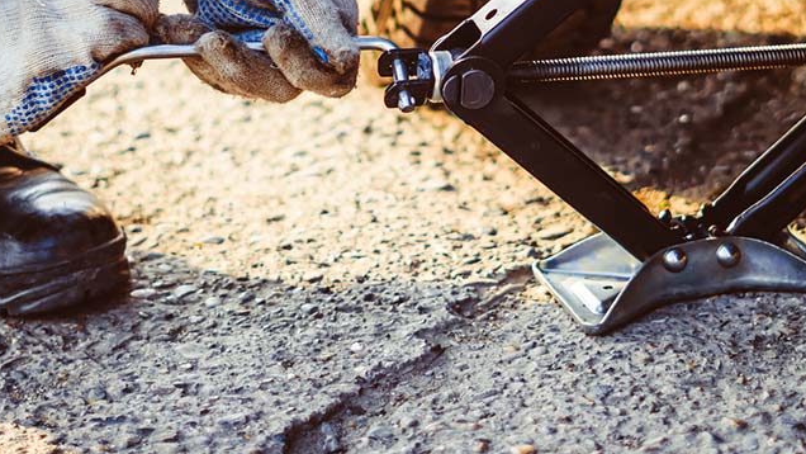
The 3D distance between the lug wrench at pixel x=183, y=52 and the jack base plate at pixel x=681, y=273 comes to 296 mm.
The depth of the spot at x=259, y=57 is 1102 mm.
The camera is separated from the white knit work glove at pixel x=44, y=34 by 1082 mm.
